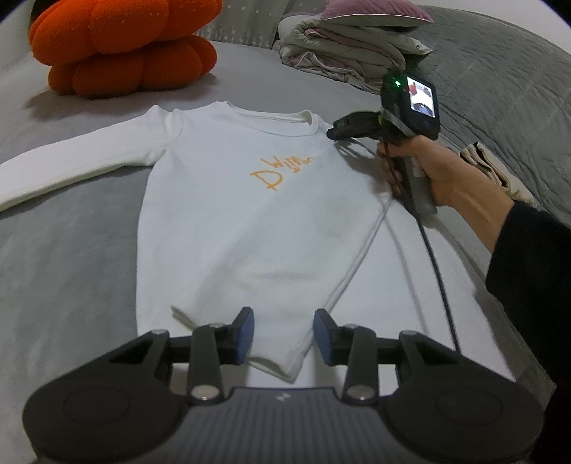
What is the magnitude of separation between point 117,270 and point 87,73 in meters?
0.394

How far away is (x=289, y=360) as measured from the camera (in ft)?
0.465

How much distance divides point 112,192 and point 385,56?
1.137 m

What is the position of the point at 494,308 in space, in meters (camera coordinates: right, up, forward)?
(0.256, -0.069, 0.240)

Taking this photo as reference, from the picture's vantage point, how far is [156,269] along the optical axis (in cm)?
15.6

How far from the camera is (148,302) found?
5.53 inches

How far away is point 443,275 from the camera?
24.3 cm

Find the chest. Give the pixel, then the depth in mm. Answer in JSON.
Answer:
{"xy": [249, 221], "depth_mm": 208}

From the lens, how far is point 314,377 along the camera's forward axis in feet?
0.466

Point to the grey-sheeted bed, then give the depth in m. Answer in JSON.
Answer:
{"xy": [71, 257], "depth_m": 0.141}

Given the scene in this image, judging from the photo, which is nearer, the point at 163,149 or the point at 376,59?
the point at 163,149

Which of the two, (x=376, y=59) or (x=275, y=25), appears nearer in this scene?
(x=376, y=59)

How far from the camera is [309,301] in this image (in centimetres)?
17.2

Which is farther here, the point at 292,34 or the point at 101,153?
the point at 292,34

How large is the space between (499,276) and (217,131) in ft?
1.185

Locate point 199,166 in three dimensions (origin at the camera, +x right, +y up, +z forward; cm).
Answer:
(-8.0, 8.1, 24.1)

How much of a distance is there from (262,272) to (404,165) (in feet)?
0.769

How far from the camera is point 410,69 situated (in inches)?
35.75

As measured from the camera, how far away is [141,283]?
14.6 centimetres
